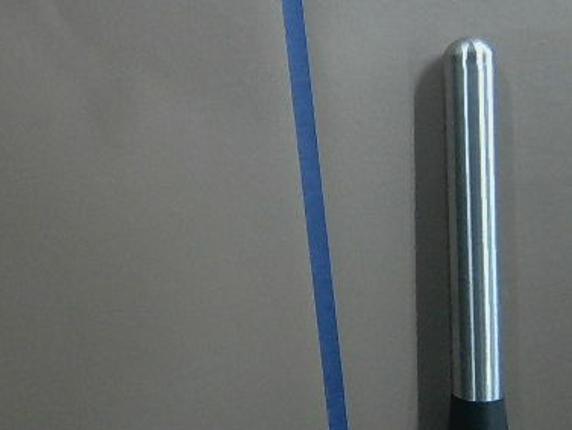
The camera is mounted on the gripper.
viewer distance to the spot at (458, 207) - 34 cm
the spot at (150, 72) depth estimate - 34 cm
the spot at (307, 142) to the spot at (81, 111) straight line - 11 cm
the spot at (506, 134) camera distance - 35 cm
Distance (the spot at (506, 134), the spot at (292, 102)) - 11 cm
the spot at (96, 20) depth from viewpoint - 33 cm
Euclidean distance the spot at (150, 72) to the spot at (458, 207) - 16 cm
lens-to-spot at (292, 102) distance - 34 cm
